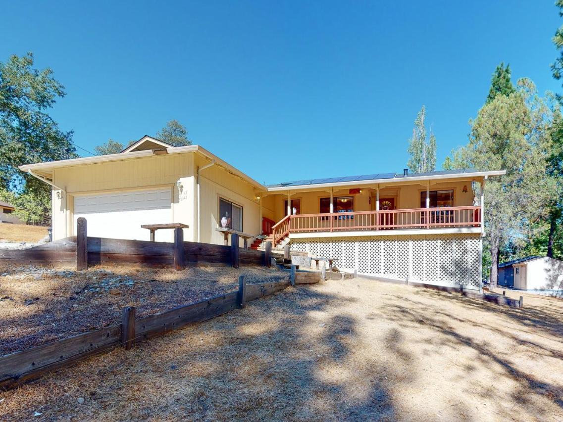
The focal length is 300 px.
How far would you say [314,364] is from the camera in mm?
3187

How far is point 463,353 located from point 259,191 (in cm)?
1091

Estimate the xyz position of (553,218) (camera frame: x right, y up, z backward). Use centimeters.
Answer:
(1841, -54, -2112)

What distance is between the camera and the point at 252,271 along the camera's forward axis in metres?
7.25

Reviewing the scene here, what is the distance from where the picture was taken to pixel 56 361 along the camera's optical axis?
2.33m

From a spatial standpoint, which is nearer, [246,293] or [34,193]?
[246,293]

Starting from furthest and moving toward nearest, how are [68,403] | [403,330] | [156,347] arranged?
[403,330] → [156,347] → [68,403]

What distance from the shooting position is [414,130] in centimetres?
2736

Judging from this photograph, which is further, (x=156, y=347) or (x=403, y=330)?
(x=403, y=330)

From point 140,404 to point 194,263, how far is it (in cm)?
413

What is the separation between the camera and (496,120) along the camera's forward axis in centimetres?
2115

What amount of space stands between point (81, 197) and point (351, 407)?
36.7ft

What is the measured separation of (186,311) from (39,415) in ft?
5.90

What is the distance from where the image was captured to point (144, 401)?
224cm

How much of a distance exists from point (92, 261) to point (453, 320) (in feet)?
22.3

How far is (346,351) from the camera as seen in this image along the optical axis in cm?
362

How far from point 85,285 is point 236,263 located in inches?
136

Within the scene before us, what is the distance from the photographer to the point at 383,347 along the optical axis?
3.88 m

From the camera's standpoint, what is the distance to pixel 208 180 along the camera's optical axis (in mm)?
9803

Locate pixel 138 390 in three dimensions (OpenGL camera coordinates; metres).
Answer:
(-1.16, -1.45, -2.37)

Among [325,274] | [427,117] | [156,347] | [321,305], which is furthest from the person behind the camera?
[427,117]

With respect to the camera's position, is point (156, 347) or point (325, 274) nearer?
point (156, 347)

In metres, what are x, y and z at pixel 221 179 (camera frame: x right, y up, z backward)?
(-2.18, 1.13, -10.72)
